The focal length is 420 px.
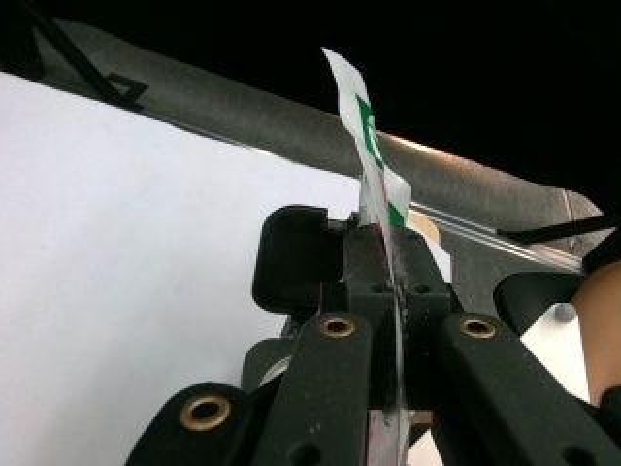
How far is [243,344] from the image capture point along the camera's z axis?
0.33 meters

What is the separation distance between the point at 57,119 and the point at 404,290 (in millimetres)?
461

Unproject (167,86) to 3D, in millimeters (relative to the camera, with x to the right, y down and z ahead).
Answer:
(-548, -567, 1662)

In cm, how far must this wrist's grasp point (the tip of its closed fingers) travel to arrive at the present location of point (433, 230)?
37.9

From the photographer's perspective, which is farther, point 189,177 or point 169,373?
point 189,177

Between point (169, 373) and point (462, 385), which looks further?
point (169, 373)

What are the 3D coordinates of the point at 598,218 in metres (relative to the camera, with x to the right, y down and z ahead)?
(0.980, -0.050, 1.352)

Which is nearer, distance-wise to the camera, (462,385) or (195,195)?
(462,385)

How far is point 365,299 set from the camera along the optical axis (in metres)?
0.08

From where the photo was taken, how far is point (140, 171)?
414mm

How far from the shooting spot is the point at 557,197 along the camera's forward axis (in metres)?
1.79

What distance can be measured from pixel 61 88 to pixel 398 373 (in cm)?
178.9

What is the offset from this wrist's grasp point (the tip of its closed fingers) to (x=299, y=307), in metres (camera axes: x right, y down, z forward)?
(-0.025, 0.037, 0.132)

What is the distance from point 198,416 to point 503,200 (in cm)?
182.5

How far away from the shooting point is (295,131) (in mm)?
1663

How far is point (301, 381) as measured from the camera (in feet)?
0.20

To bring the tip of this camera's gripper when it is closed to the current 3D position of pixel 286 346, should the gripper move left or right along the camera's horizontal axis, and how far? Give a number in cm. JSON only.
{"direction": "left", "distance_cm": 3.3}

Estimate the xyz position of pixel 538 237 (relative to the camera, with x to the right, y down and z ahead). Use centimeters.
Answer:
(82.6, 1.7, 146.1)

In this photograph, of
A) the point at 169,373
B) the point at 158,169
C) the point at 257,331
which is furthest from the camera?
the point at 158,169

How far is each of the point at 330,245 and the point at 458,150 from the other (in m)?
1.41

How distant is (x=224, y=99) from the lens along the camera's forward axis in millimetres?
1687

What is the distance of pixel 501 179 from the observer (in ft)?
5.83

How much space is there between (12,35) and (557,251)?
6.511ft

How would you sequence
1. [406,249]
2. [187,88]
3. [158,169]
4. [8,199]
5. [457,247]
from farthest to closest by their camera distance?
1. [187,88]
2. [457,247]
3. [158,169]
4. [8,199]
5. [406,249]

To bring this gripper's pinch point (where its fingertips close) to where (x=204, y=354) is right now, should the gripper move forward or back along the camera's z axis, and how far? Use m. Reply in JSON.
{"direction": "forward", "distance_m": 0.203}

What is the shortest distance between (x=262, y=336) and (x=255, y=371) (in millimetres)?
101

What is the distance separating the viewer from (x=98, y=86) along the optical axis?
4.842 ft
